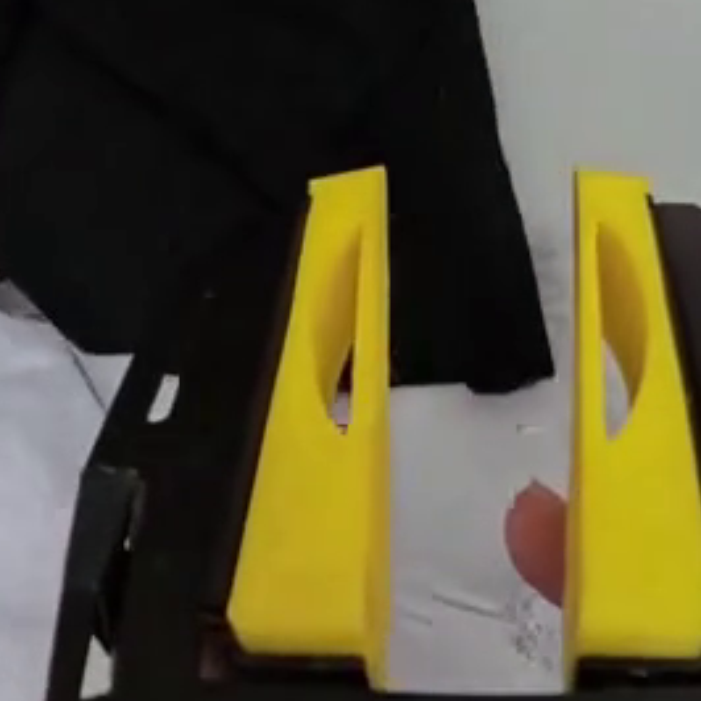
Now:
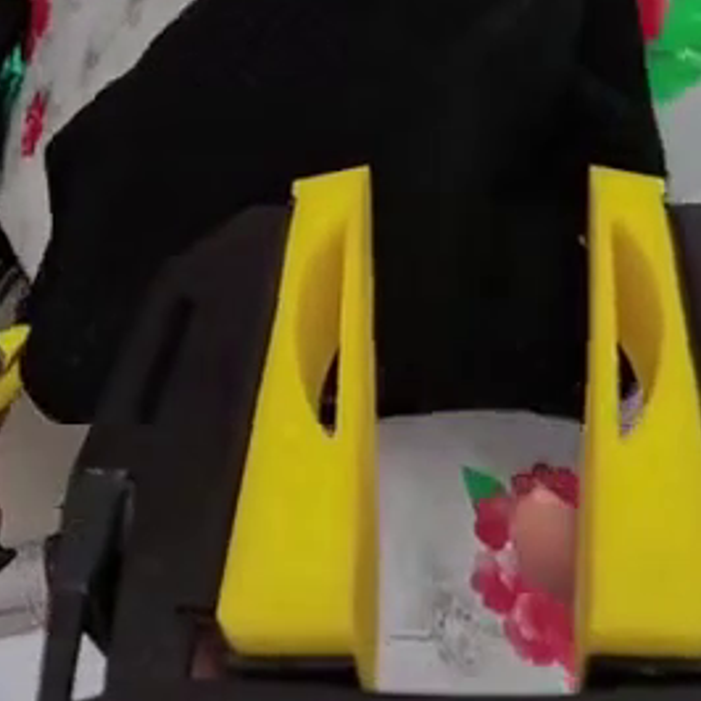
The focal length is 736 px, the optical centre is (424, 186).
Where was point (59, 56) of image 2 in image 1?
out of view
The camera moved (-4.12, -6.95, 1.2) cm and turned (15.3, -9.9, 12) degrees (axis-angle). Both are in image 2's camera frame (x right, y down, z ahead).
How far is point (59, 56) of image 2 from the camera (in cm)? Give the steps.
Same point in image 1: out of view, so can't triangulate
Depth ≈ 74.3 cm
